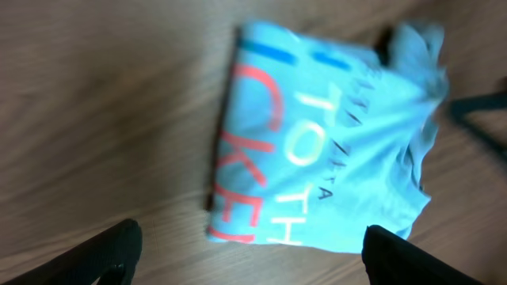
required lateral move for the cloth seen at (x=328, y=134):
right
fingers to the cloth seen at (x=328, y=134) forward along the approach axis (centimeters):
14.2
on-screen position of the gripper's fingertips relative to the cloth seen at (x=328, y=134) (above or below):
below
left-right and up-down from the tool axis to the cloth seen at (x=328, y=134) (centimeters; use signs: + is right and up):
6.7, -2.4
